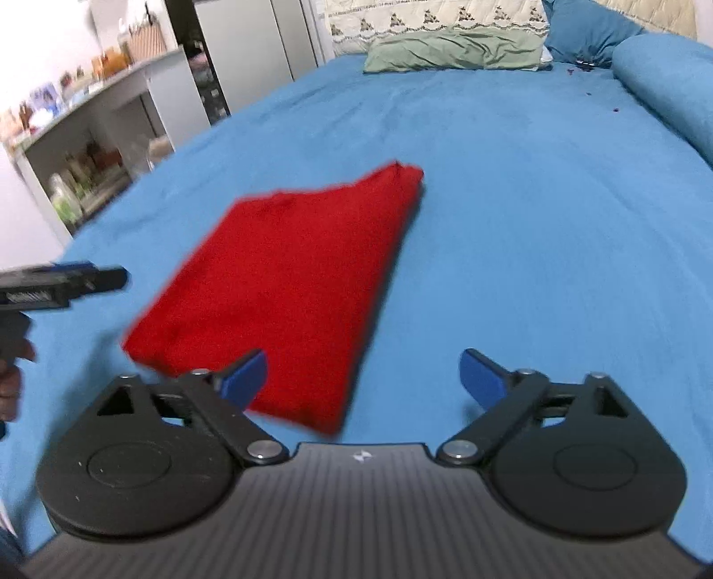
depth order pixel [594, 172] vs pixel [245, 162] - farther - Pixel [245, 162]
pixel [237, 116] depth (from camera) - 88 centimetres
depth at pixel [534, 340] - 21 centimetres
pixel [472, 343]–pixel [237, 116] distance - 99 centimetres
